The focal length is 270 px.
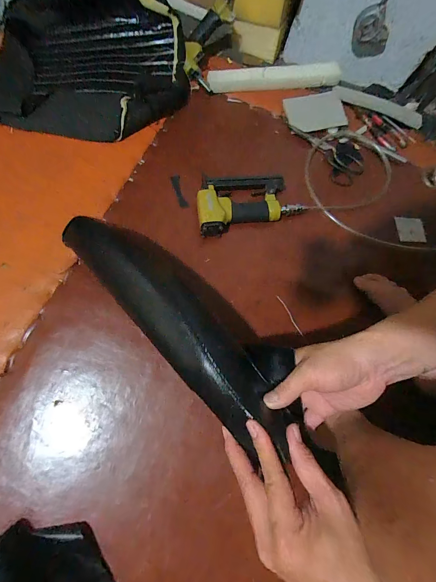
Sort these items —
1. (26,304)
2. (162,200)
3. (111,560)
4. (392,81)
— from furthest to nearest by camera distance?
(392,81), (162,200), (26,304), (111,560)

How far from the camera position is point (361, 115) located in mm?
690

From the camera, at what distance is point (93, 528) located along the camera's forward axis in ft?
1.33

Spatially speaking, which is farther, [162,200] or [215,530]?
[162,200]

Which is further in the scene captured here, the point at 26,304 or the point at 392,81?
the point at 392,81

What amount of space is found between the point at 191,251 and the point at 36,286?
0.30 m

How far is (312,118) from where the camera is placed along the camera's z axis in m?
0.66

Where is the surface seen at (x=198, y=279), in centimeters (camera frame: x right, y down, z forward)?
(-4.1, -2.6, 52.5)

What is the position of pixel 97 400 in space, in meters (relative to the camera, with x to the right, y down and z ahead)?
(-0.201, 0.178, 0.453)

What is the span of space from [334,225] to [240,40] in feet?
1.76

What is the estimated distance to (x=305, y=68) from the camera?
66.4cm

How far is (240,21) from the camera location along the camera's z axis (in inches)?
23.82

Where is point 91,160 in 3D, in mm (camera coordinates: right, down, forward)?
(-277, -286, 555)

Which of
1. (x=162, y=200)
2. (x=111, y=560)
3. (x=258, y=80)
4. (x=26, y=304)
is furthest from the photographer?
(x=258, y=80)

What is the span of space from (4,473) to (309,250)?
0.65 metres

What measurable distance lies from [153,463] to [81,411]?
141 millimetres

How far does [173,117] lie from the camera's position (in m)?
0.62

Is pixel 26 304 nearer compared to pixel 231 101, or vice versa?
pixel 26 304

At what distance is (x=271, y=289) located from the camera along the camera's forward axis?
0.55 m

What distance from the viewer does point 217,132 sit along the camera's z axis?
656mm

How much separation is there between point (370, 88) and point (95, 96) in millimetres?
712

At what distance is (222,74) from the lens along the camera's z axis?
628 millimetres

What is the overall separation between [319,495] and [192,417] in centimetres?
24.4
